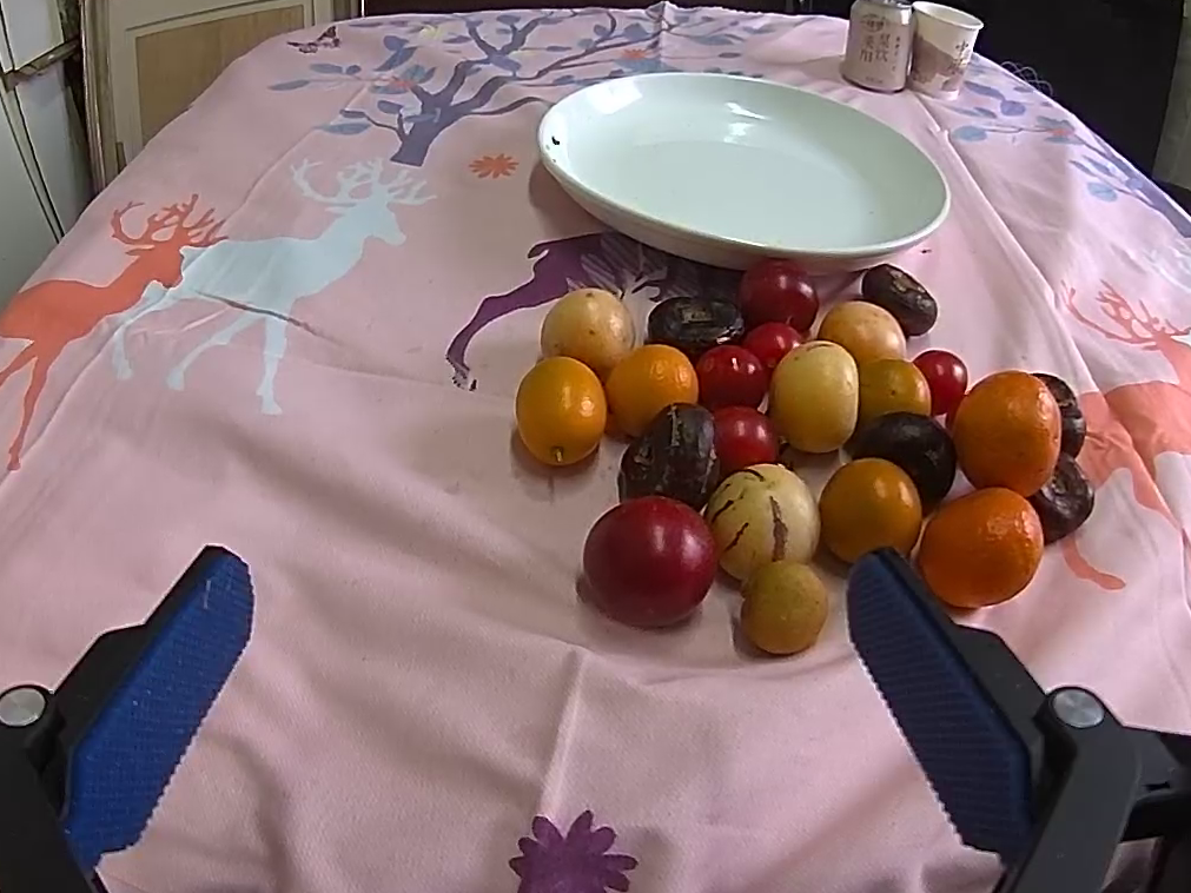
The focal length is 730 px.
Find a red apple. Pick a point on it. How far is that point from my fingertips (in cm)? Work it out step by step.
Where the fingertips would meet: at (545, 542), depth ≈ 13.1 cm
Red apple: at (652, 547), depth ≈ 20.8 cm
Ahead = object depth - fingertip depth = 20.8 - 13.1 = 7.7 cm
Right of the fingertips ≈ 3.1 cm
Down from the fingertips ≈ 2.3 cm
Straight-line distance = √(ahead² + right² + down²) = √(7.7² + 3.1² + 2.3²) = 8.6 cm
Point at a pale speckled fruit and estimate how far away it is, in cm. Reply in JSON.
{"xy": [815, 382], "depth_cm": 26.1}
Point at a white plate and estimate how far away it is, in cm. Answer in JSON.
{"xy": [697, 164], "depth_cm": 46.2}
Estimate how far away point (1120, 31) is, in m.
1.11
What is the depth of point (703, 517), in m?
0.22
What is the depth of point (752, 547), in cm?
22.1
